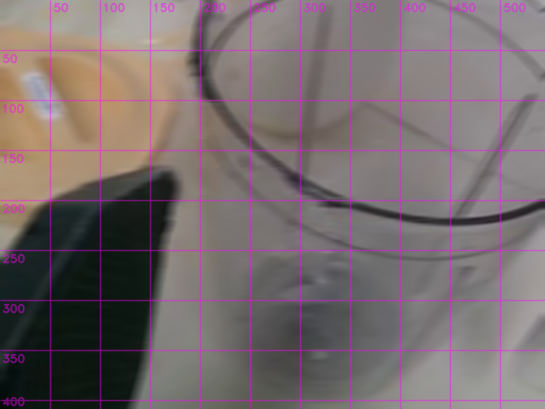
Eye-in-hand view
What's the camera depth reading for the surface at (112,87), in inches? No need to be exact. I'd say 15in.
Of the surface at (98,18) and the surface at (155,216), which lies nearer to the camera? Should be the surface at (155,216).
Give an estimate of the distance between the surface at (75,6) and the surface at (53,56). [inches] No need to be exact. Best guess: 3in.
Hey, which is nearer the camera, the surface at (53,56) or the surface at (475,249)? Closer: the surface at (475,249)
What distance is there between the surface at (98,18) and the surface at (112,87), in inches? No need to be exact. About 4in apart.
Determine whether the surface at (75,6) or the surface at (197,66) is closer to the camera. Pretty sure it's the surface at (197,66).
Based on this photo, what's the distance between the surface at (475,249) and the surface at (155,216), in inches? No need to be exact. 4in
